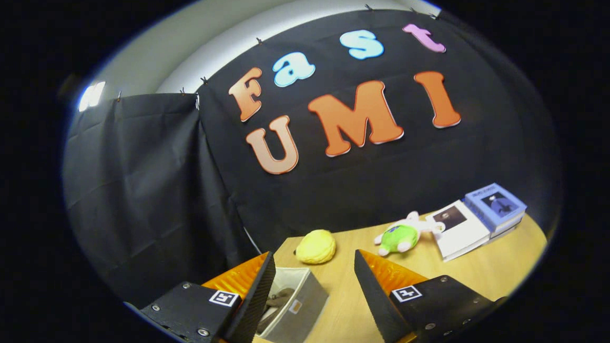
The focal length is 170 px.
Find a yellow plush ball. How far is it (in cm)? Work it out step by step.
Pixel: (315, 246)
Edges: (296, 247), (336, 247)
Apparent size = 336 - 296 = 40 px
Real size ≈ 14.6 cm
Distance from the camera = focal length × real size / apparent size = 170 × 14.6 / 40 = 62.0 cm
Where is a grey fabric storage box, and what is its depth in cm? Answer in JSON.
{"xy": [302, 307], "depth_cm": 28.3}
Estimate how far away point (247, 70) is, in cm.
79.9
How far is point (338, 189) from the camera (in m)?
0.810
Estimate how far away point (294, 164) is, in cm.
85.8
